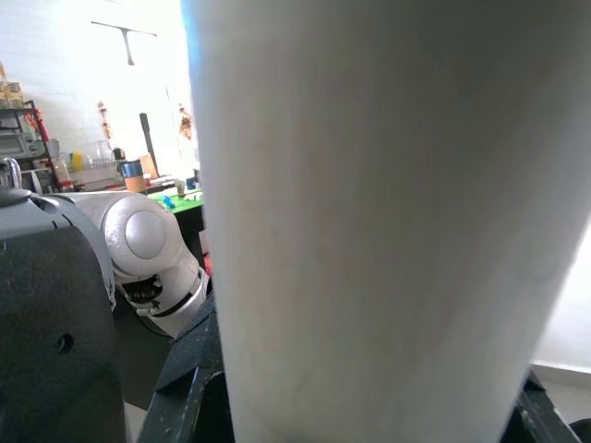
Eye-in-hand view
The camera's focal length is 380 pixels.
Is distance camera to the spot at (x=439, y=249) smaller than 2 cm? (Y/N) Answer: N
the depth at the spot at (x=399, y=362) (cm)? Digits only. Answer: 5.3
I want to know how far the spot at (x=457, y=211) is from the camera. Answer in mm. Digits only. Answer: 45
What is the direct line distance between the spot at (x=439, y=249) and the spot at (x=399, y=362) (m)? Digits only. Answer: 0.018
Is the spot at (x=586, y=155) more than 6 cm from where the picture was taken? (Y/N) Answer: N
